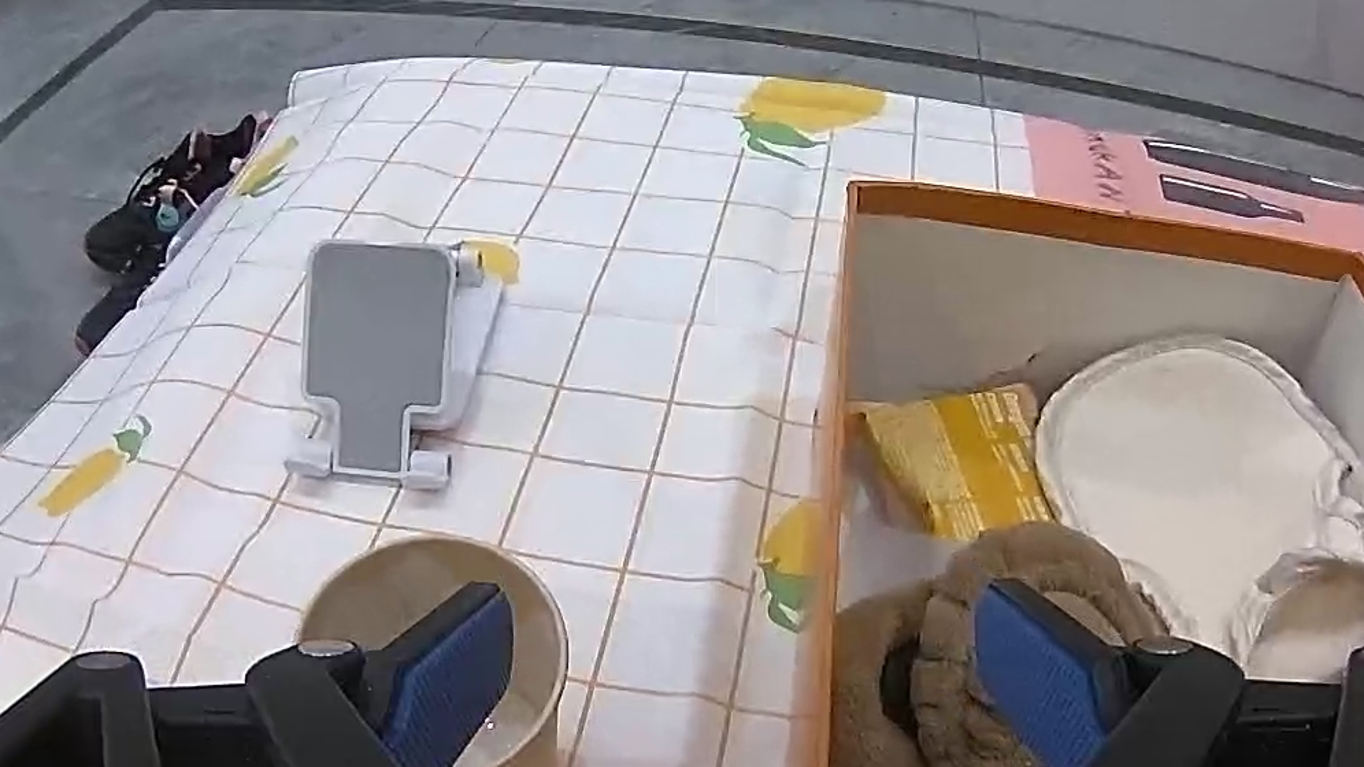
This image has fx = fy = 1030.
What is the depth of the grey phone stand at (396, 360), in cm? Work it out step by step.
True size: about 9.4 cm
Edges: (385, 481), (408, 242)
Apparent size = sqrt((408 - 385)^2 + (481 - 242)^2) = 240 px
Distance from the camera = focal length * true size / apparent size = 1030 * 9.4 / 240 = 40.3 cm
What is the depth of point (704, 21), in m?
1.607
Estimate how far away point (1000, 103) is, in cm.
146.7
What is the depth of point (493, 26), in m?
1.579
